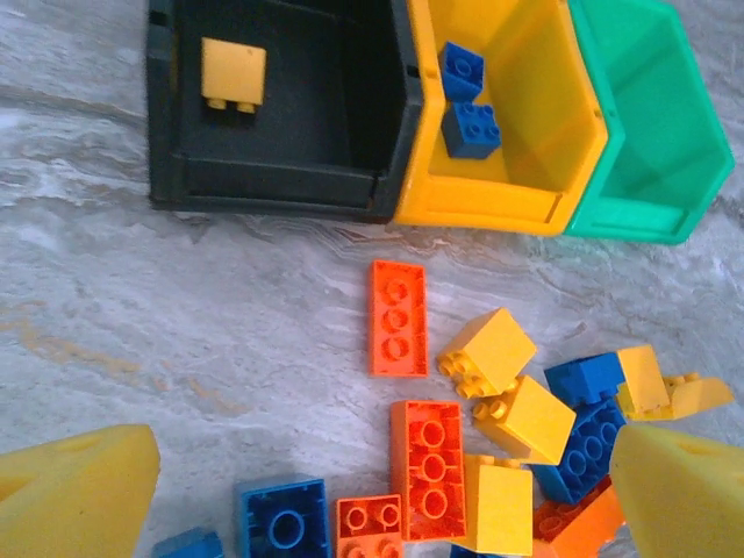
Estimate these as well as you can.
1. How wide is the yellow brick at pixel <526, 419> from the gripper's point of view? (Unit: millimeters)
The yellow brick at pixel <526, 419>: about 44 mm.
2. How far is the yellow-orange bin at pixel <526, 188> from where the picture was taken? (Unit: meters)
I'd estimate 0.272 m.
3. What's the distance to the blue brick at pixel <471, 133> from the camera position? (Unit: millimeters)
That's 298 mm.
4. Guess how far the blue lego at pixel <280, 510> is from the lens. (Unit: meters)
Roughly 0.176 m.
